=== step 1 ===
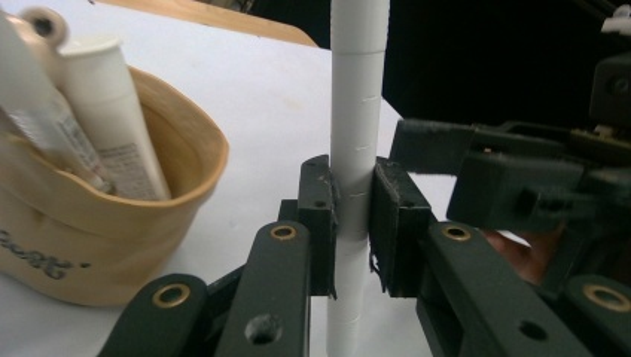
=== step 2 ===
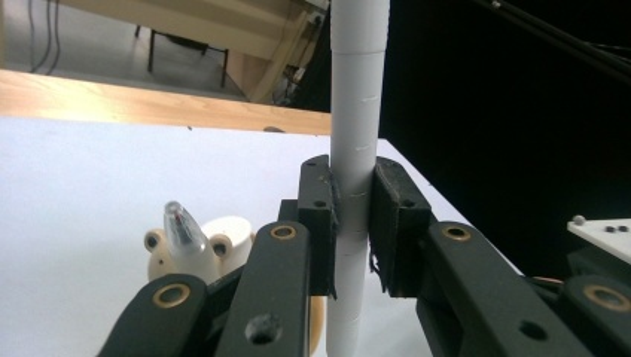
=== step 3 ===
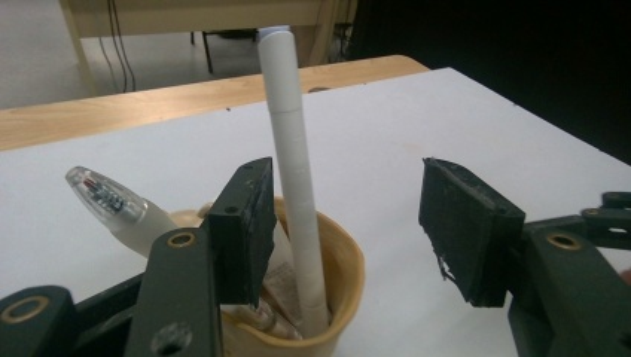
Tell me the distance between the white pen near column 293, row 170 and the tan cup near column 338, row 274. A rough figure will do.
8 centimeters.
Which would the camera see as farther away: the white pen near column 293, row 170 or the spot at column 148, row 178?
The spot at column 148, row 178.
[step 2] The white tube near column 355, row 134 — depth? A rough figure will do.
9 centimeters.
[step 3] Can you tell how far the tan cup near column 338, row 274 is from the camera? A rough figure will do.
16 centimeters.
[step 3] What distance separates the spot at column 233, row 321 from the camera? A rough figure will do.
11 centimeters.
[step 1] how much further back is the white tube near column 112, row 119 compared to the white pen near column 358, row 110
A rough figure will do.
3 centimeters.
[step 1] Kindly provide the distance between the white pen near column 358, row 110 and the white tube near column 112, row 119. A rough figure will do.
9 centimeters.
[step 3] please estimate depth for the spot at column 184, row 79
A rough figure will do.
167 centimeters.
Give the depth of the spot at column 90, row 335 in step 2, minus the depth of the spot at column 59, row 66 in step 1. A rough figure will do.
8 centimeters.
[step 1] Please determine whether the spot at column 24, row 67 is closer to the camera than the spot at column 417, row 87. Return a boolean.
True
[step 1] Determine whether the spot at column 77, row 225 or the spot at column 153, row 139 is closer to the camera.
The spot at column 77, row 225.
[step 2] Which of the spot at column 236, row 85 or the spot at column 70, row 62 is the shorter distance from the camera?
The spot at column 70, row 62.
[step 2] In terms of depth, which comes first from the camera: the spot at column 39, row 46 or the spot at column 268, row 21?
The spot at column 39, row 46.
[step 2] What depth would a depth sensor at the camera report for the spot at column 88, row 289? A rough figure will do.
19 centimeters.
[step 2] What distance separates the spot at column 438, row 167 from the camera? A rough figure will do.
116 centimeters.
